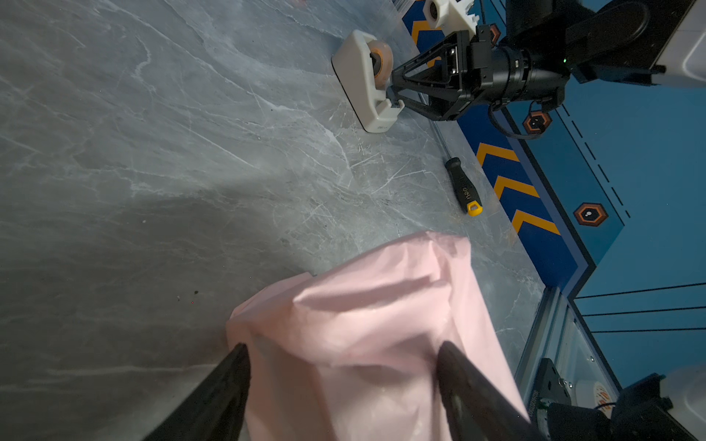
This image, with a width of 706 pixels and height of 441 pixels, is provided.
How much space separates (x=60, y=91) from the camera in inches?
6.41

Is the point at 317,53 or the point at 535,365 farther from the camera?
the point at 535,365

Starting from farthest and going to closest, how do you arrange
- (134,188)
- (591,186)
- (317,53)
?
(591,186) > (317,53) > (134,188)

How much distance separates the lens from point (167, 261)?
0.16 metres

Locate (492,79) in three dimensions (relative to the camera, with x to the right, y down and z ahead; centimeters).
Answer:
(15.9, -13.8, 26.6)

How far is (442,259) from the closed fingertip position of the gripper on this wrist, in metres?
0.06

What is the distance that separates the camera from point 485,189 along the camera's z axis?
19.69 inches

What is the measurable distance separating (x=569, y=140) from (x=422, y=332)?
58.8 centimetres

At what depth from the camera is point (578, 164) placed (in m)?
0.47

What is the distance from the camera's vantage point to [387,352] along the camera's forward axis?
8.3cm

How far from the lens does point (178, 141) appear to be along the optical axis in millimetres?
194

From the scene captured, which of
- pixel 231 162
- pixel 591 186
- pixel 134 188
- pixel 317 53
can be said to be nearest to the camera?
pixel 134 188

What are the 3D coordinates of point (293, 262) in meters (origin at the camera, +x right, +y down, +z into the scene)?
(-0.044, 0.038, 0.214)

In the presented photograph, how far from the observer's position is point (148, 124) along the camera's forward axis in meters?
0.19

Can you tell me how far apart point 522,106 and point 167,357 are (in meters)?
0.67

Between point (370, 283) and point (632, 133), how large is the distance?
0.61 m

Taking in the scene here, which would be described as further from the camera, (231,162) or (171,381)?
(231,162)

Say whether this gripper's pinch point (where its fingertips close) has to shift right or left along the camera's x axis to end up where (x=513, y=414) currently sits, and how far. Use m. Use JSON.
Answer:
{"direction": "right", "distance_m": 0.043}

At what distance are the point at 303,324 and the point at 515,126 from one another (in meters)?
0.62

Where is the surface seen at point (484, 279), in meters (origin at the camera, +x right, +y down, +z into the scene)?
(0.215, 0.091, 0.381)

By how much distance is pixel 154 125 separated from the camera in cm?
18.9

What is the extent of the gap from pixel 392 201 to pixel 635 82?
0.26 meters

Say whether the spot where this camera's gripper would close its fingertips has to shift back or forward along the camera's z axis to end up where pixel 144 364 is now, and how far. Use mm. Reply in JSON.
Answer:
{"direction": "forward", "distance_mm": 48}

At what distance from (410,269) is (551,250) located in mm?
609

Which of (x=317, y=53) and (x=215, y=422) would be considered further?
(x=317, y=53)

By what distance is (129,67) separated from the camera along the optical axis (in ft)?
0.63

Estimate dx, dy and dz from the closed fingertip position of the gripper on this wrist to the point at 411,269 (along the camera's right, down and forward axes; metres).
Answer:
(0.027, -0.031, 0.004)
